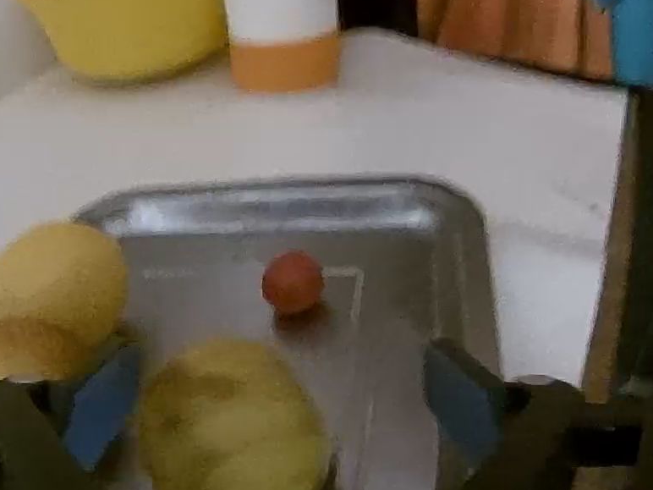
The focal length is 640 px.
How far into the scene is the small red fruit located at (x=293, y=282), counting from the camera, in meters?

That's 0.246 m.

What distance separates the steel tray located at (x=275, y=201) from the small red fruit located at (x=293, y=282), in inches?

It comes to 2.8 in.

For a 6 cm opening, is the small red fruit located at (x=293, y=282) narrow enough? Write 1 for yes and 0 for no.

1

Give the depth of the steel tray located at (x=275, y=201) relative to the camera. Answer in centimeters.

About 31.0 cm from the camera.

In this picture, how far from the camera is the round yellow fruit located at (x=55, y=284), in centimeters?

The depth is 22.1 cm.

